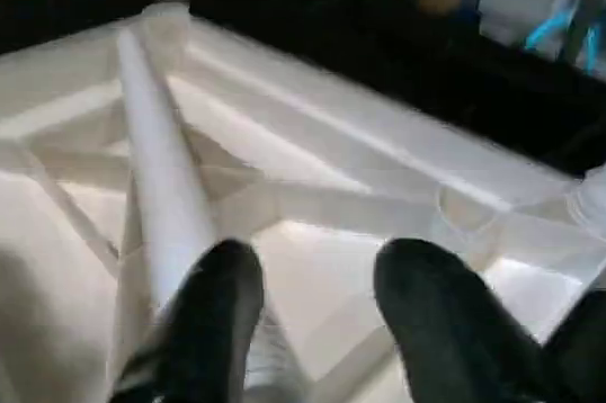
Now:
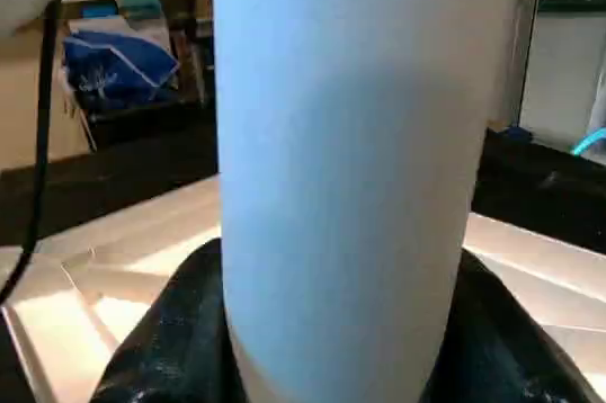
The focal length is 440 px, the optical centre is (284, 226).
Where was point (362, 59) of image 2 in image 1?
out of view
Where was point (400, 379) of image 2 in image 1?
out of view
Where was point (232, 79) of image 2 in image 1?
out of view
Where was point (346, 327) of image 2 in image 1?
out of view
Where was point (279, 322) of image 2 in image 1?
out of view
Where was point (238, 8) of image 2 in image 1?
out of view
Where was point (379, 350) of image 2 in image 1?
out of view
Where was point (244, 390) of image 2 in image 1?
out of view
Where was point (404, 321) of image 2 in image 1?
out of view
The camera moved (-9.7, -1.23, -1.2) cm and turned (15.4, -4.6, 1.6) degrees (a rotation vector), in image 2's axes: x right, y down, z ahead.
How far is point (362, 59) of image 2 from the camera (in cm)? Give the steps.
Same point in image 1: out of view, so can't triangulate
Estimated depth ≈ 5.4 cm
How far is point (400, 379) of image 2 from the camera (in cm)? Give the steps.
Same point in image 1: out of view, so can't triangulate
Estimated depth ≈ 7.3 cm
